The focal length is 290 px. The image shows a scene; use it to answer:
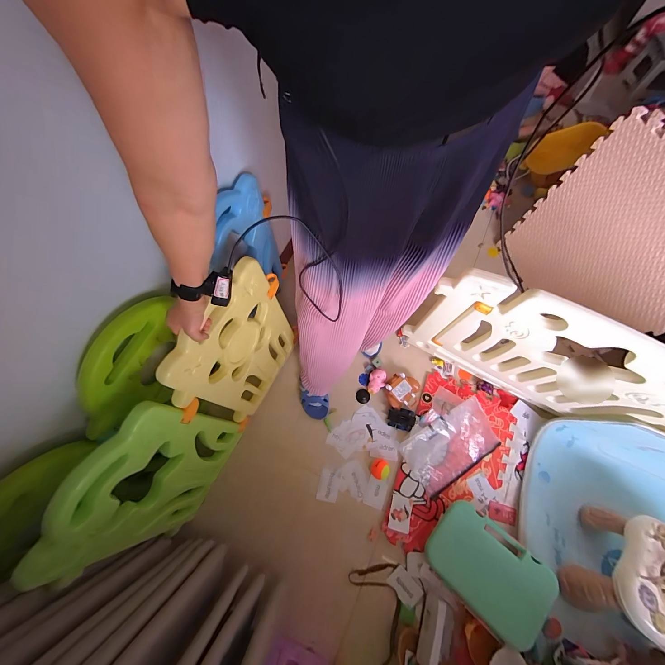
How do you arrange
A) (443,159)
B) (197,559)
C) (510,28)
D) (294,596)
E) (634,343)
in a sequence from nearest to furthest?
(510,28) → (443,159) → (634,343) → (197,559) → (294,596)

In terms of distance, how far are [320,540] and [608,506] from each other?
0.97 meters

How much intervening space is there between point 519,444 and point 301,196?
1.13m

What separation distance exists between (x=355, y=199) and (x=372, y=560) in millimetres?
1076

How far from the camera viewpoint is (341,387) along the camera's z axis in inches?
45.01

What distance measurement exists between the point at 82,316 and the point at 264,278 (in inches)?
14.92

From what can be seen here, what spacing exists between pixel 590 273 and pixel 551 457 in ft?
2.25

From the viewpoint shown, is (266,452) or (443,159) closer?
(443,159)

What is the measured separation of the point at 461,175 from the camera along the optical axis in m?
0.38

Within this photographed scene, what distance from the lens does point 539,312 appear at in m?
0.68

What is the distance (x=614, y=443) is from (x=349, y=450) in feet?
2.89

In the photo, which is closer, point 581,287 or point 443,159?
point 443,159

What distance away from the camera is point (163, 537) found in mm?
867

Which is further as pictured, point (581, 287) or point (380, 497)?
point (581, 287)

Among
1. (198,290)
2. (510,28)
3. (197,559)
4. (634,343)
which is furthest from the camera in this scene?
(197,559)

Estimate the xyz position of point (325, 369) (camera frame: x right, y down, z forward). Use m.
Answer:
(-0.023, 0.132, 1.029)

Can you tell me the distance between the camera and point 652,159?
2.691ft

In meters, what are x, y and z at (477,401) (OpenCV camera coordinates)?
(0.549, 0.260, 1.089)

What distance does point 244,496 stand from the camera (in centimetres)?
100.2

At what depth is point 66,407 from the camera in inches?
22.97

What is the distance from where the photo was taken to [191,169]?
285 millimetres

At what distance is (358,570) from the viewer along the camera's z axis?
928 mm

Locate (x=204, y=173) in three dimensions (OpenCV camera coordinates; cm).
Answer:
(-13.5, -16.8, 30.3)
